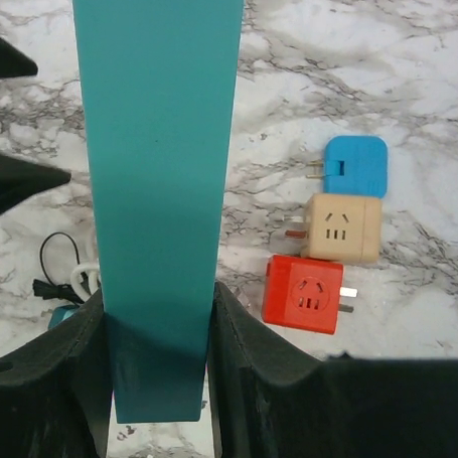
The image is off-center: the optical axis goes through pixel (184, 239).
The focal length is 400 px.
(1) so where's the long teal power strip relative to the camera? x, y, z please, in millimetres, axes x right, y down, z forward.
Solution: -5, -35, 75
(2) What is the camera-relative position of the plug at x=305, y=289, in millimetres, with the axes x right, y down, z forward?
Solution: 101, 42, 328
